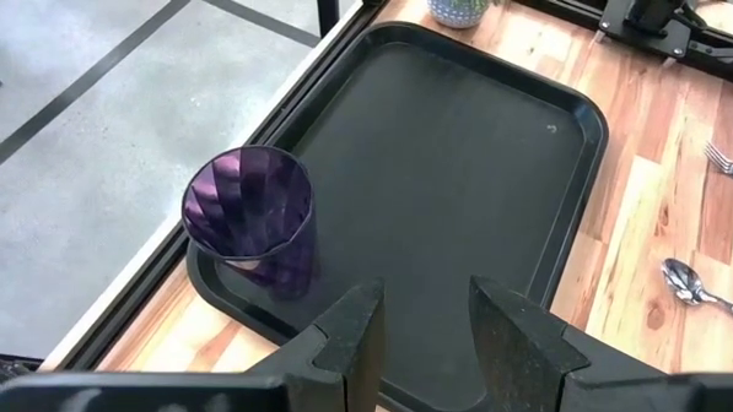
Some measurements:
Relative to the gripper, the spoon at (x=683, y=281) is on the right.
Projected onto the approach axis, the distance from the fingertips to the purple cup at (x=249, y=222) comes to 22.8cm.
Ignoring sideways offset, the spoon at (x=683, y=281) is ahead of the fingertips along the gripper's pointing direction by 28.6cm.
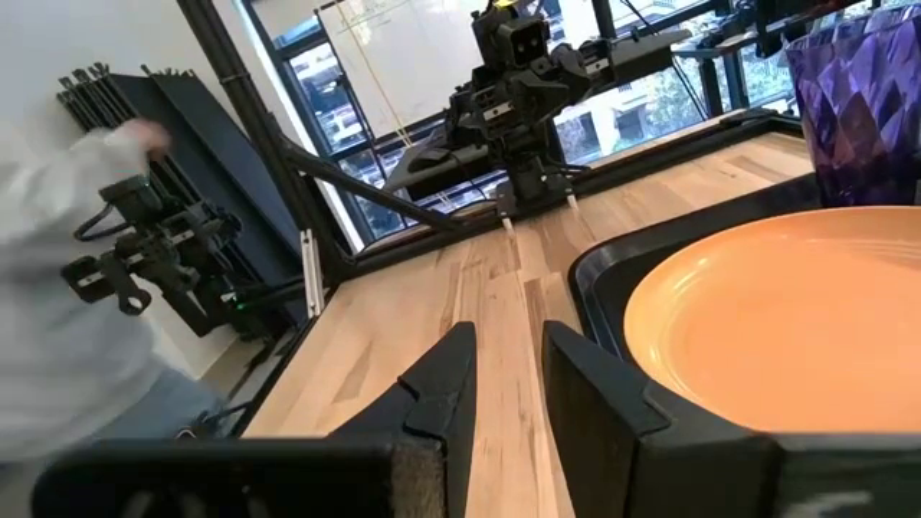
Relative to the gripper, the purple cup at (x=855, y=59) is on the right.
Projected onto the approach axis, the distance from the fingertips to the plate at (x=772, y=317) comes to 21.3cm.
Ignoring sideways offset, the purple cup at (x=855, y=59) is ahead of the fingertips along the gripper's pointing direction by 27.9cm.
